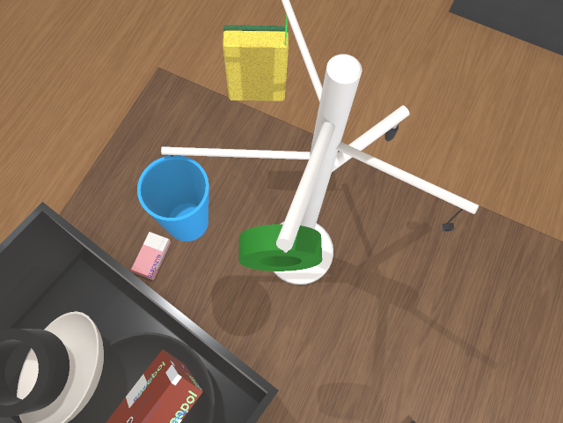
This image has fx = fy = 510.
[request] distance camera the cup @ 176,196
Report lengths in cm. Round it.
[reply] 56
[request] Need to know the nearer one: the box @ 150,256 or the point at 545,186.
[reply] box @ 150,256
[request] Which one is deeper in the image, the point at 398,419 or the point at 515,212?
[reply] point at 515,212
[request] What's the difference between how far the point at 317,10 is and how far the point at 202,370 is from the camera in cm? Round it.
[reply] 137
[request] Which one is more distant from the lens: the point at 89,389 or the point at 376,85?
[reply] point at 376,85
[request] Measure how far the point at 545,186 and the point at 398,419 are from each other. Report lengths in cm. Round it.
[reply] 140
